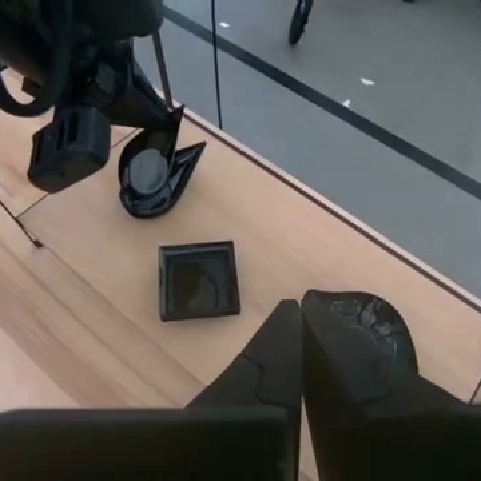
Before the grasp: does the square black plate fit within a 1.9 inches grip aperture? nope
So how far away from us is the square black plate in this picture? Somewhere near 14.0 inches.
